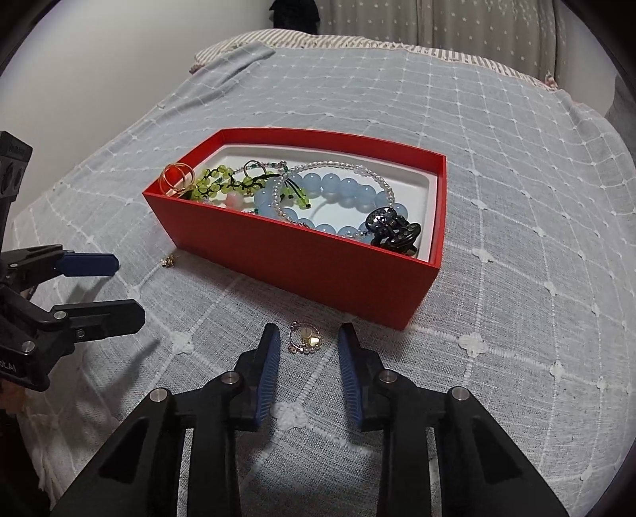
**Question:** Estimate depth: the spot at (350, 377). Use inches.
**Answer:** 3.4 in

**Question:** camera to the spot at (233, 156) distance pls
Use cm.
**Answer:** 17.5 cm

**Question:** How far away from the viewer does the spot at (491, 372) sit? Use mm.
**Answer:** 94 mm

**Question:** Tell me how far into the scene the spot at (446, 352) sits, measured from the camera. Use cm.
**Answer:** 10.7 cm

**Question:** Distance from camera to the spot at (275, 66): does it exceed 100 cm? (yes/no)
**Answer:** no

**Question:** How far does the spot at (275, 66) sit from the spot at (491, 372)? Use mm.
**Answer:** 920 mm

